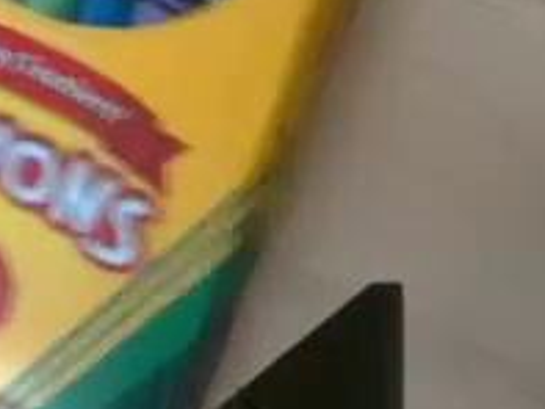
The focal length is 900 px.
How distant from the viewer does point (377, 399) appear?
0.079 meters

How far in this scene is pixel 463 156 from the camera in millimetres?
118

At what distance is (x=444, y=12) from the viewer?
11.4 centimetres

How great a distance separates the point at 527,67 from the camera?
0.111 meters

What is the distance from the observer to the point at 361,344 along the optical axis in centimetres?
8.6

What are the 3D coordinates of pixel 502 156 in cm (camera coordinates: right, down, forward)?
(3.0, -0.6, 11.6)

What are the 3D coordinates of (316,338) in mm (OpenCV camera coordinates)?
(5, 13, 87)

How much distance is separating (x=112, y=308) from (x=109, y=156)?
0.022 m

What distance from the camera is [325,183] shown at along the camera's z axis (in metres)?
0.127

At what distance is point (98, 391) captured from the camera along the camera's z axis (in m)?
0.137

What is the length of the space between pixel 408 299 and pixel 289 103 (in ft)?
0.109

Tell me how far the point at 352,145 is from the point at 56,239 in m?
0.043

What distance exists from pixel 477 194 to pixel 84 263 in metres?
0.055

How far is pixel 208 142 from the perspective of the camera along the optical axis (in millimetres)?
119

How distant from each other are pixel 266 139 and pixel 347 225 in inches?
0.74

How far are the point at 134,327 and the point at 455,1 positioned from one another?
63 millimetres

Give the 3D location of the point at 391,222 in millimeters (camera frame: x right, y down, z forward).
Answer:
(17, 2, 125)

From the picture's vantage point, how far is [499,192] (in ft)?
0.384
